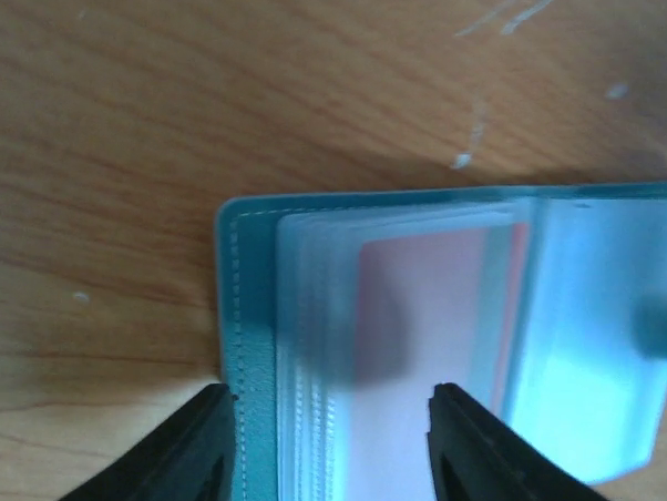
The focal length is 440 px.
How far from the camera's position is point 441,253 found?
0.104 m

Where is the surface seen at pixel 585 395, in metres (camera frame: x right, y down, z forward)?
(0.081, 0.046, 0.139)

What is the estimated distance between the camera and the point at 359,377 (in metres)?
0.104

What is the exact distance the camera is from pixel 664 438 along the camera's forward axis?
0.188 meters

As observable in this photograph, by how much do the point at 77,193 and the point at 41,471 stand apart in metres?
0.065

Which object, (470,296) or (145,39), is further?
(470,296)

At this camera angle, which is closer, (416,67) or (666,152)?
(416,67)

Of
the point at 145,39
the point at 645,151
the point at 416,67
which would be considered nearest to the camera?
the point at 145,39

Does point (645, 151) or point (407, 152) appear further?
point (645, 151)

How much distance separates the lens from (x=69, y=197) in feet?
0.275

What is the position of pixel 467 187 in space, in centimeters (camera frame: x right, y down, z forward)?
(3.5, -1.7, 11.5)

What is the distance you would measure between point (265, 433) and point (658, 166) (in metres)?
0.145

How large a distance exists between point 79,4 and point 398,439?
4.66 inches

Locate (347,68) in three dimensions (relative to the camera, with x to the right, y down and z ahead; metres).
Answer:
(0.003, -0.040, 0.096)

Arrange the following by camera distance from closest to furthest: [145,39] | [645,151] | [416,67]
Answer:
[145,39], [416,67], [645,151]

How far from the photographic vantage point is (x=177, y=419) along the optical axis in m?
0.074

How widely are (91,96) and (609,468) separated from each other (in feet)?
0.627

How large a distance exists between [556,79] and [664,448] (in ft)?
0.568

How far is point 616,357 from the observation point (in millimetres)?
139

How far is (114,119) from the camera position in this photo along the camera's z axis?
0.272 feet

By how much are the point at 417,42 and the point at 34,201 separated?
3.47 inches

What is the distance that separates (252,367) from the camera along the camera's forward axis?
0.102 metres

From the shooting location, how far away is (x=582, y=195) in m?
0.124
